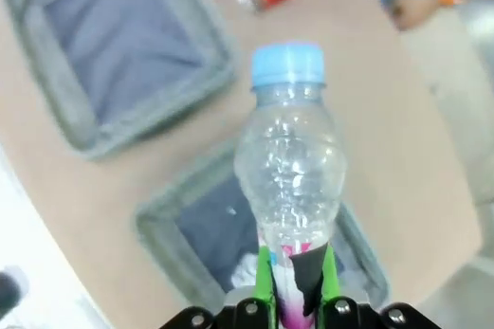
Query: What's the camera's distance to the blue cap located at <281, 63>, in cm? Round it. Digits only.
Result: 14
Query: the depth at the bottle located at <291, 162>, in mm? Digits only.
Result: 131
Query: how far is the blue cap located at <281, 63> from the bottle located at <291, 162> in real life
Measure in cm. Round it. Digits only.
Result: 4
